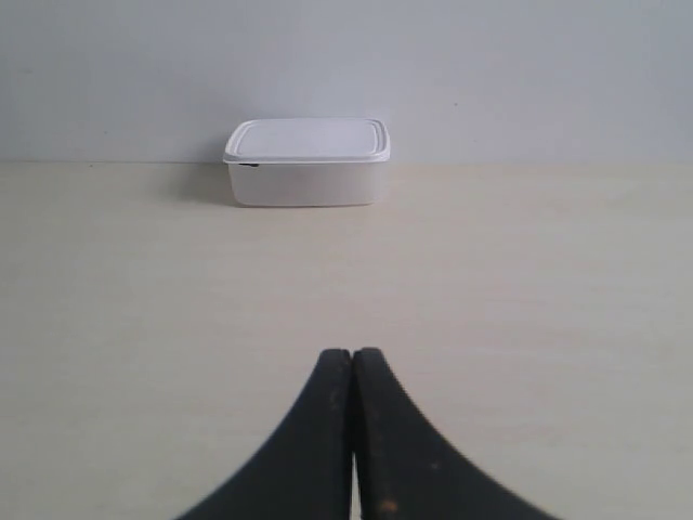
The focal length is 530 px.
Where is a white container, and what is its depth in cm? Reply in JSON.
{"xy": [328, 161], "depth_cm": 56.0}
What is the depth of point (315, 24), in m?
0.599
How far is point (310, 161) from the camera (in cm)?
55.9
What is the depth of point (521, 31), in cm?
59.3
